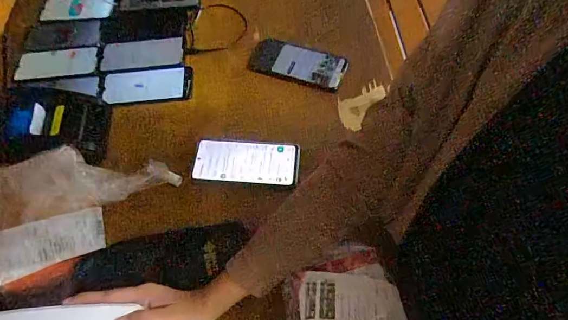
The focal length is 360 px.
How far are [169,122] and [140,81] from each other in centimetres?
10.1

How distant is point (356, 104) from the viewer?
0.618 m

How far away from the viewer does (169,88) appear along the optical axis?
666 mm

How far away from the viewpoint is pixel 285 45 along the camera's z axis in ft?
2.168

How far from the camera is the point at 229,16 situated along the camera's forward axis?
30.31 inches

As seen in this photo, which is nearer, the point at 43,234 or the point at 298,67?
the point at 43,234

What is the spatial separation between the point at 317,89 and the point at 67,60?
1.664 ft

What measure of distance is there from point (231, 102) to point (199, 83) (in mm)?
75

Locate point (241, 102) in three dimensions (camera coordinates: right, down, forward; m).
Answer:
(-0.077, -0.105, 0.653)

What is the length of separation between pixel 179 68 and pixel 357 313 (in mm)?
521

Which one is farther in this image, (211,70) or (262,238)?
(211,70)

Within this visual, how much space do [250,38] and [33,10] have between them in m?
0.483

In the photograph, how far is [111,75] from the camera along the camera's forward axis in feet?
2.175

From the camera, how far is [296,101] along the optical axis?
2.105 feet

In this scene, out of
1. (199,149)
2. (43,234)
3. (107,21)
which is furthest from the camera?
(107,21)

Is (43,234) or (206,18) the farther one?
(206,18)

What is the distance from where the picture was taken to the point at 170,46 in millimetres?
721

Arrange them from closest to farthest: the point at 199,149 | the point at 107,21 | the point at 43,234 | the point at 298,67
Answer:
the point at 43,234 → the point at 199,149 → the point at 298,67 → the point at 107,21

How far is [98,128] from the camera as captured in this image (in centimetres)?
60.5

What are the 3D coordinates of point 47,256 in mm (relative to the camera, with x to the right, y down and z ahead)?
(-292, 119, 441)

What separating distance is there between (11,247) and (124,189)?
140 millimetres

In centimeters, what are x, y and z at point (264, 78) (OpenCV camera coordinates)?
(-3.6, -14.9, 66.0)

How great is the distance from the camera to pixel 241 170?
569 mm
